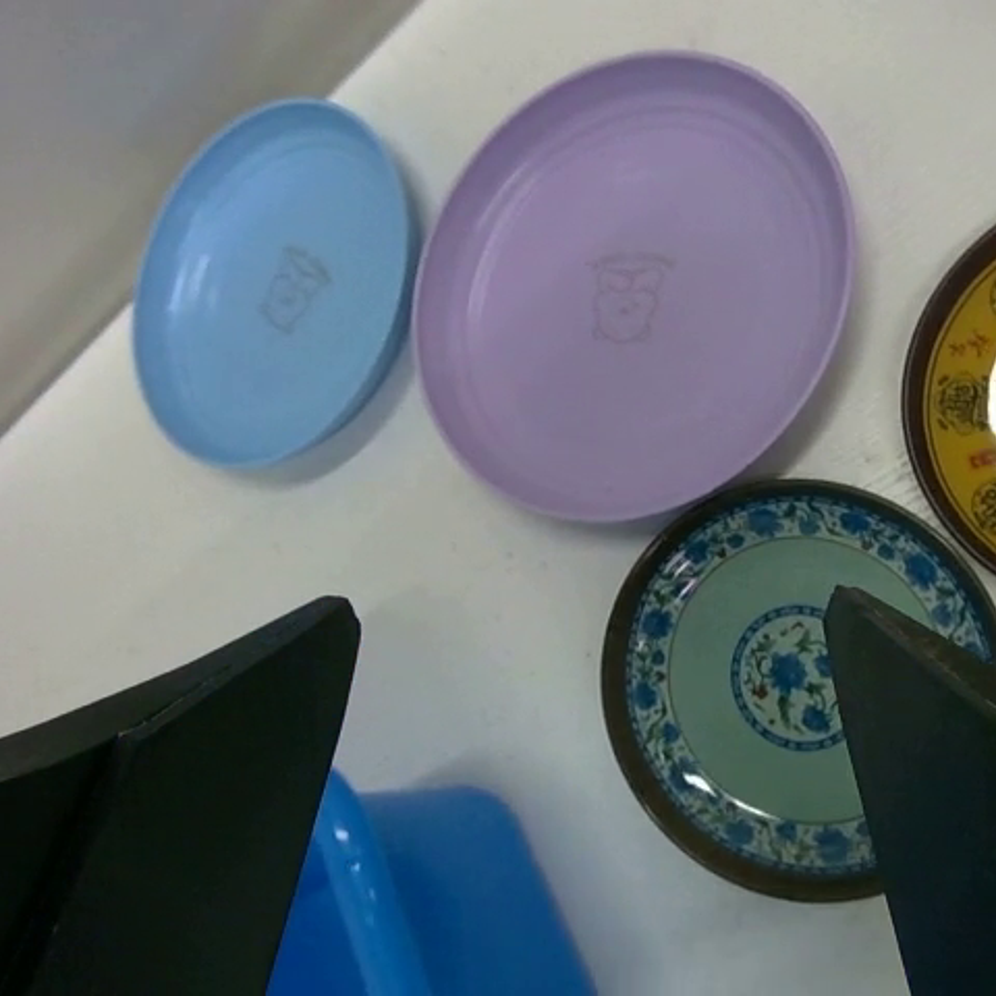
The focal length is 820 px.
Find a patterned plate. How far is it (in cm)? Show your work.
Pixel: (723, 721)
Edges: (685, 849), (887, 503)
Apparent size = sqrt((887 - 685)^2 + (849 - 503)^2) = 401 px
True size ≈ 14.8 cm
Depth = focal length * true size / apparent size = 820 * 14.8 / 401 = 30.3 cm
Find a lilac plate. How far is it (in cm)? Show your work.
Pixel: (640, 260)
Edges: (499, 489), (769, 83)
Apparent size = sqrt((769 - 499)^2 + (489 - 83)^2) = 488 px
True size ≈ 19.8 cm
Depth = focal length * true size / apparent size = 820 * 19.8 / 488 = 33.3 cm
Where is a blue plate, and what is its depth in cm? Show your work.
Pixel: (279, 258)
Edges: (248, 465), (301, 99)
Apparent size = sqrt((301 - 248)^2 + (465 - 99)^2) = 370 px
True size ≈ 19.6 cm
Depth = focal length * true size / apparent size = 820 * 19.6 / 370 = 43.4 cm
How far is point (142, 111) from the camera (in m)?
0.44
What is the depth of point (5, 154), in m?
0.42
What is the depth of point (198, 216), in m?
0.47
